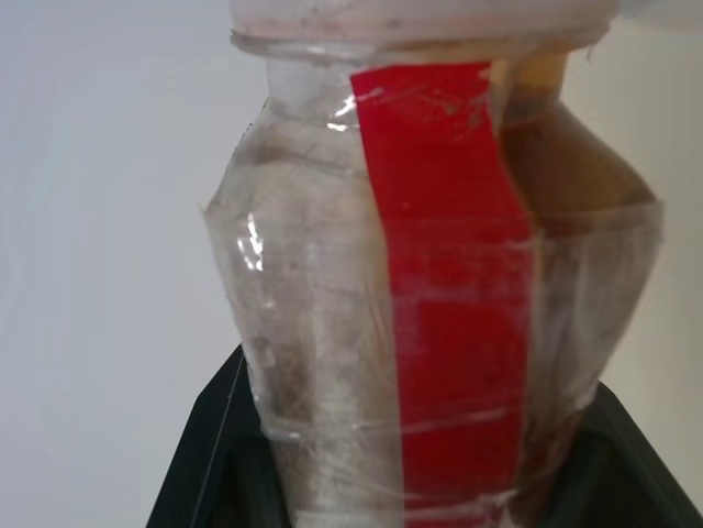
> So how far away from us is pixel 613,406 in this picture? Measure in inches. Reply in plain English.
The range from the camera to pixel 613,406 is 3.0 in.
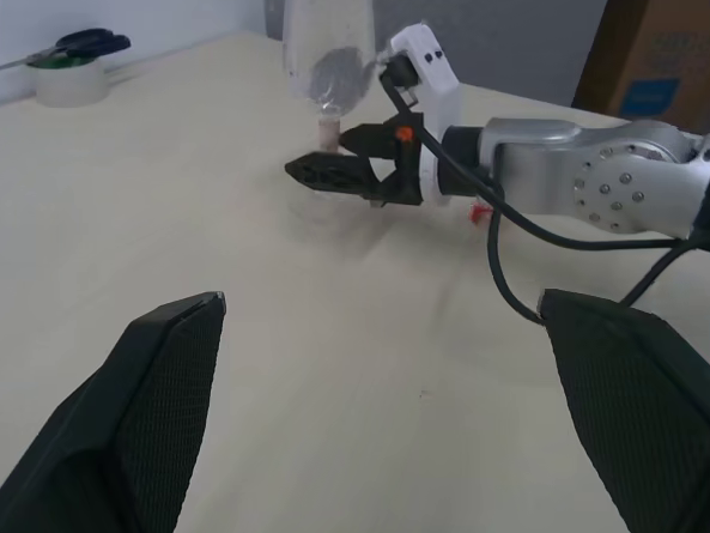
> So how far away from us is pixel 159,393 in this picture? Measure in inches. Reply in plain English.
The range from the camera to pixel 159,393 is 2.7 in.
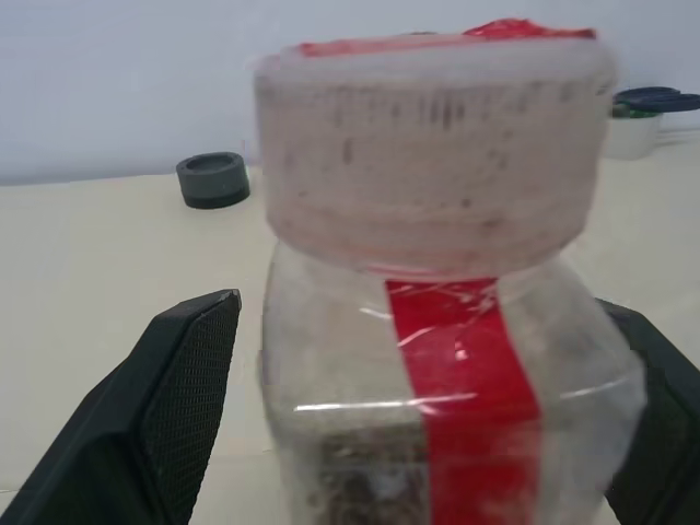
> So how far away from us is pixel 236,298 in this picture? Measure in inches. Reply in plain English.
The range from the camera to pixel 236,298 is 3.8 in.
